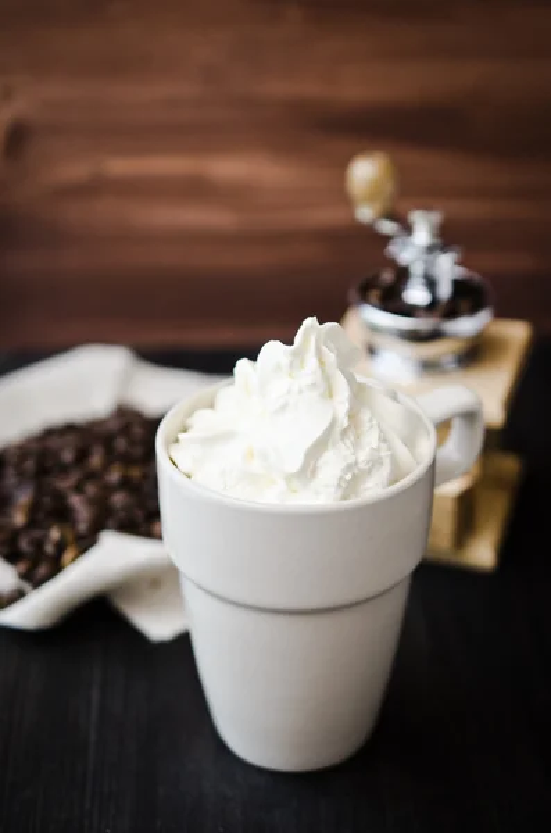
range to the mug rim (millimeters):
501
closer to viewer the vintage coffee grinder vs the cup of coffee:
cup of coffee
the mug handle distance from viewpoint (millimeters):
572
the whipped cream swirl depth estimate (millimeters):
517
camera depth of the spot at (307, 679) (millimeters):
539
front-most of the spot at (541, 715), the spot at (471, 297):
spot at (541, 715)
